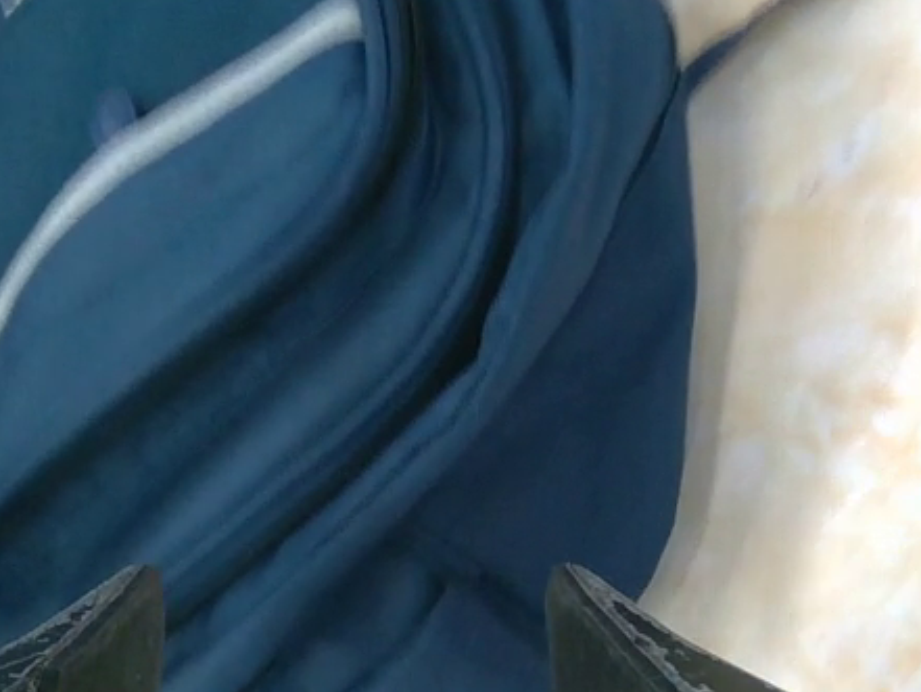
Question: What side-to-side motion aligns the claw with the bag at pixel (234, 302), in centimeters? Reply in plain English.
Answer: Measured sideways from the fingers, the position of the bag at pixel (234, 302) is 2.8 centimeters to the left.

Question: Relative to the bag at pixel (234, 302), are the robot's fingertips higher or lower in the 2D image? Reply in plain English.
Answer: The robot's fingertips are lower in the 2D image.

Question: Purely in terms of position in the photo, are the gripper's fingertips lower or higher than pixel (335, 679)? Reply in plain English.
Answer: The gripper's fingertips are higher in the photo.

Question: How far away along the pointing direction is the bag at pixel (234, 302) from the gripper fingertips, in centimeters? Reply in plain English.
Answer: The approach depth from the fingertips to the bag at pixel (234, 302) is about 7.3 centimeters.

